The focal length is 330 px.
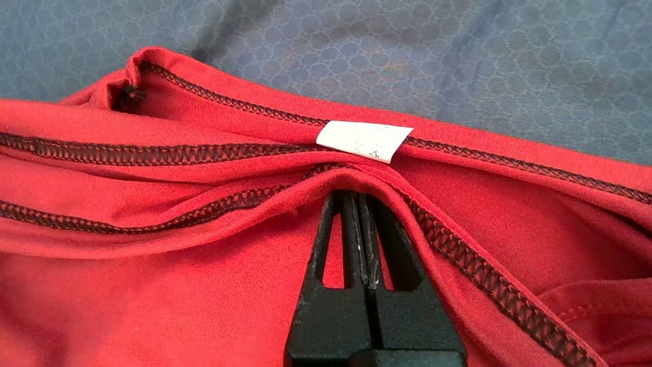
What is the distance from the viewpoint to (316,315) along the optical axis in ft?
0.24

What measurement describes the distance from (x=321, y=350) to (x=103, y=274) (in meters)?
0.11

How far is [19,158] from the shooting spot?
13.2cm

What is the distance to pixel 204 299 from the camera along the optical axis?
124mm

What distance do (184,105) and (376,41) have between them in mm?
82

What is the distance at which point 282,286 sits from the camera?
0.392 feet

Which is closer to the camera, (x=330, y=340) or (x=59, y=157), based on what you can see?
(x=330, y=340)

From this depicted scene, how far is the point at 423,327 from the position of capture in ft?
0.23

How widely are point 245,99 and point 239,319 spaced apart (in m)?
0.08

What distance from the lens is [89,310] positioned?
0.429 feet

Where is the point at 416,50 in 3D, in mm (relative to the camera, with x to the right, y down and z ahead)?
(36, -54, 131)

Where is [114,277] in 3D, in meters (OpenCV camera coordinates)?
(-0.085, 0.037, 0.130)

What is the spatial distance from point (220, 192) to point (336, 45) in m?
0.08

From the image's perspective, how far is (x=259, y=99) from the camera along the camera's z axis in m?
0.13

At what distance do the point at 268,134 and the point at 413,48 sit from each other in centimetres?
6.8

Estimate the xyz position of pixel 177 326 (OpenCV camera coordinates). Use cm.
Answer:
(-5.7, 5.4, 12.5)

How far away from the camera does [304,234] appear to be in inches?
4.77

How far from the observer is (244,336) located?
11.9cm

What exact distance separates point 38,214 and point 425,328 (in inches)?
5.78

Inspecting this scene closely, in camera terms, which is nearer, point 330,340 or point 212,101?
point 330,340

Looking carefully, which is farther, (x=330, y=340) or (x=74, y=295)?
(x=74, y=295)
